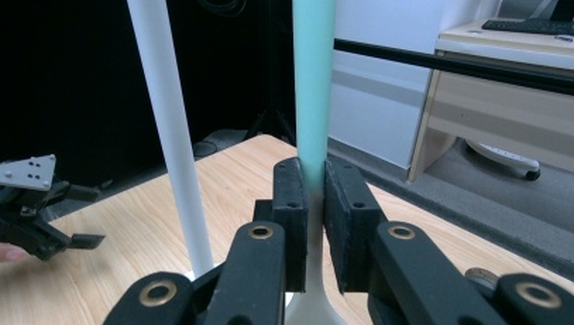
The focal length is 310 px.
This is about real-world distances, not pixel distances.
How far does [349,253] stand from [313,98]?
1.68 inches

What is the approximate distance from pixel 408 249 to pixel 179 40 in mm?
1621

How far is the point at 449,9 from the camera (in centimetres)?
123.1

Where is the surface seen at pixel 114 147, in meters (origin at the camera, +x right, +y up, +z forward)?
(-0.816, 0.070, 1.447)

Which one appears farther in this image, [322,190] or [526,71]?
[526,71]

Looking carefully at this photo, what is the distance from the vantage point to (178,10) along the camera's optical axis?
1405mm

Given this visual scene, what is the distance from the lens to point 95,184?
1.445 meters

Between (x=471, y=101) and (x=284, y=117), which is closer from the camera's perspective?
(x=471, y=101)

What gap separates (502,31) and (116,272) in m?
1.534

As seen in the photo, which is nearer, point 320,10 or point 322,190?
point 320,10

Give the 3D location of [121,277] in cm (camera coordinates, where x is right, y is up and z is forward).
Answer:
(-22.7, -15.9, 41.9)

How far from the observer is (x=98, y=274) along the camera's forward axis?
422 mm

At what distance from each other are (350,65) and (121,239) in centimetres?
139.8

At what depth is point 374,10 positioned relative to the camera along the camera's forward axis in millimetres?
1397

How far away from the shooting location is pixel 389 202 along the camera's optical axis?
1.817ft

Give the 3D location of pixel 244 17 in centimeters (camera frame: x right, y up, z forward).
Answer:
(-22.7, 77.9, 164.9)

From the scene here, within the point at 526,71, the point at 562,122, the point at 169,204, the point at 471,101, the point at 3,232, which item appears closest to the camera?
the point at 3,232

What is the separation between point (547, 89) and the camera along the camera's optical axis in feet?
2.798

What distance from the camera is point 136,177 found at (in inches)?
62.31

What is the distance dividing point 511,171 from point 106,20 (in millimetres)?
2134

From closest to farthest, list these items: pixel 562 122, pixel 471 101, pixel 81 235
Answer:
1. pixel 81 235
2. pixel 562 122
3. pixel 471 101

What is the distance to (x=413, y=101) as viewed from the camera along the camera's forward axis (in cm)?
142.6

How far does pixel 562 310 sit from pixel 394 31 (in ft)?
4.989
